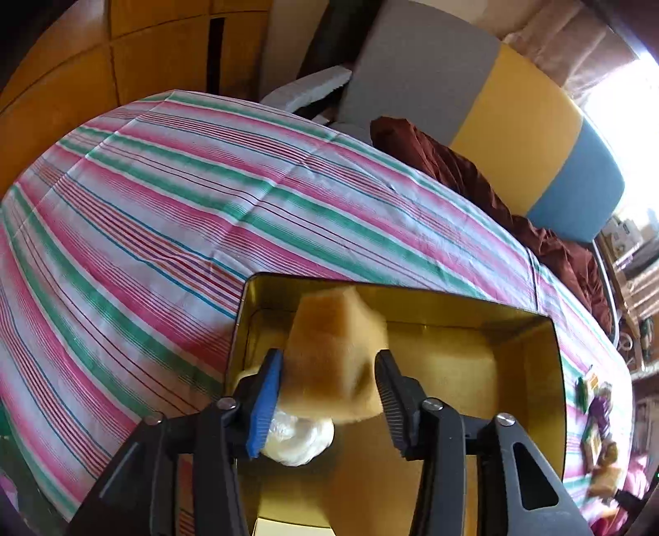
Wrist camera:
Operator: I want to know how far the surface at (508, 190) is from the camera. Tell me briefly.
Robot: Roughly 65.9 cm.
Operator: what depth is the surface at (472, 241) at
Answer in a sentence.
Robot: The camera is 27.1 cm from the surface at (472, 241).
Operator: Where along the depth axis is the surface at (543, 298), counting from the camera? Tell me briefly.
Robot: Maybe 27.5 cm.
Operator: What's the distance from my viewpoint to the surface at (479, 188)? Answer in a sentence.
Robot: It's roughly 36.2 cm from the lens.
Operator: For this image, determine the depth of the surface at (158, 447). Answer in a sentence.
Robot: The depth is 5.0 cm.
